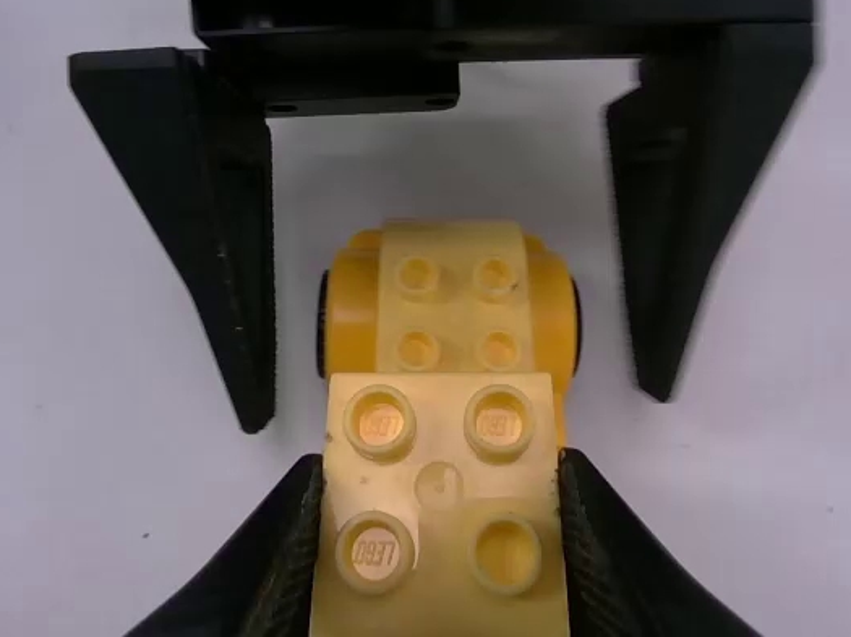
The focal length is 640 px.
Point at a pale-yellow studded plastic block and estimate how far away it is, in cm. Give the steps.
Location: (440, 538)
Edges: (323, 504), (556, 504)
Size in pixels = 556 - 323 = 233 px
Actual size ≈ 3.1 cm
Depth = focal length × actual size / size in pixels = 640 × 3.1 / 233 = 8.5 cm
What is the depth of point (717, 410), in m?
0.163
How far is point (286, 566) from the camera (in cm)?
7.2
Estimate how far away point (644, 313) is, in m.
0.139
